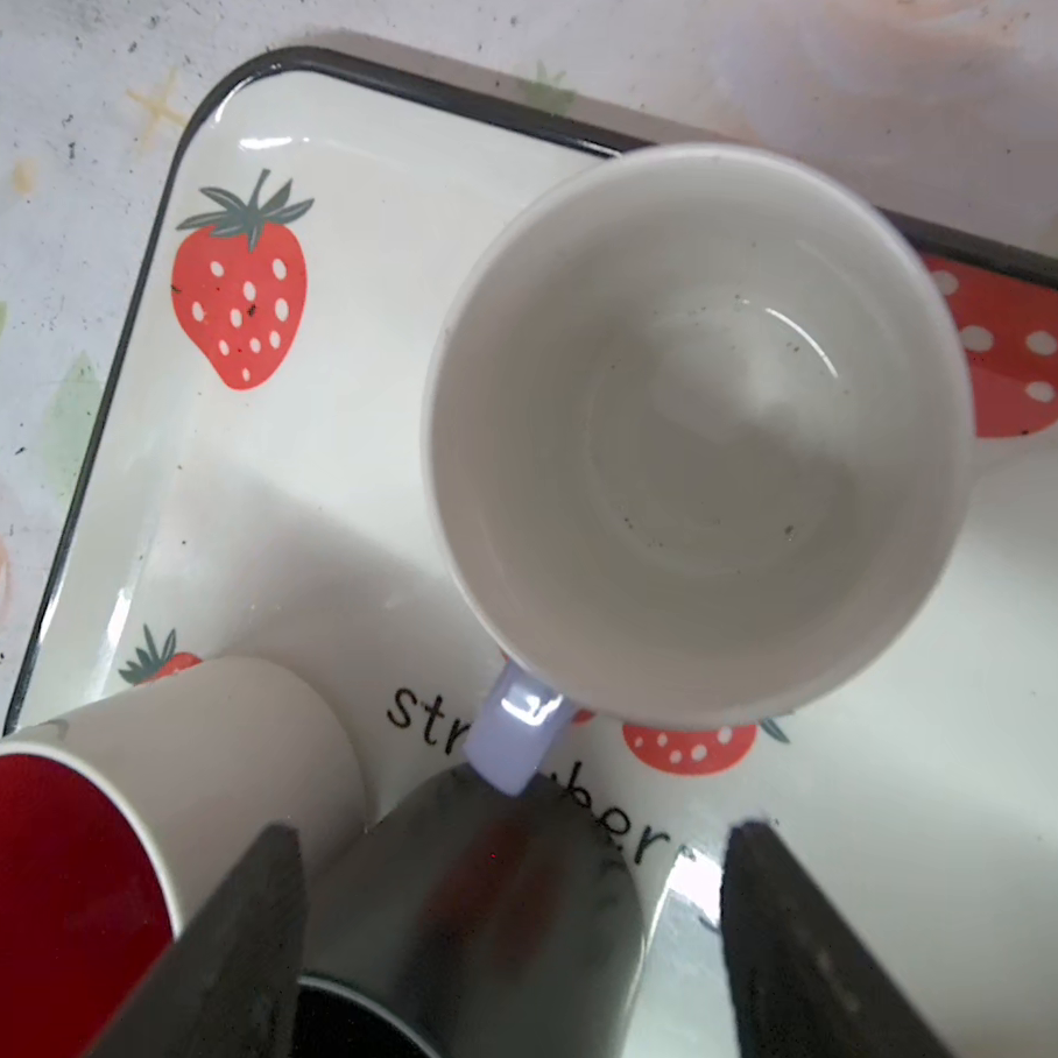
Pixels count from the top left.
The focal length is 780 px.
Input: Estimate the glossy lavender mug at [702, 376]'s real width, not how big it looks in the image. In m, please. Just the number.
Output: 0.086
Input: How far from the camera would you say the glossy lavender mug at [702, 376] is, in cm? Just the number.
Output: 20.8
